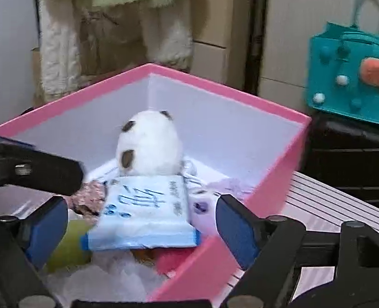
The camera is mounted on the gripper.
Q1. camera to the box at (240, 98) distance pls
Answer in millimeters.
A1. 366

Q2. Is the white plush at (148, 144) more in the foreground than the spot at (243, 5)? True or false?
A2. True

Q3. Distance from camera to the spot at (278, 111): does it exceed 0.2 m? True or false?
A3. True

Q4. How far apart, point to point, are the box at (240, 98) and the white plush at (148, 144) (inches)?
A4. 4.2

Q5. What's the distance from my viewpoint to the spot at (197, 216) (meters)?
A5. 0.314

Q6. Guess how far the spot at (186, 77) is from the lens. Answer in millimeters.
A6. 396

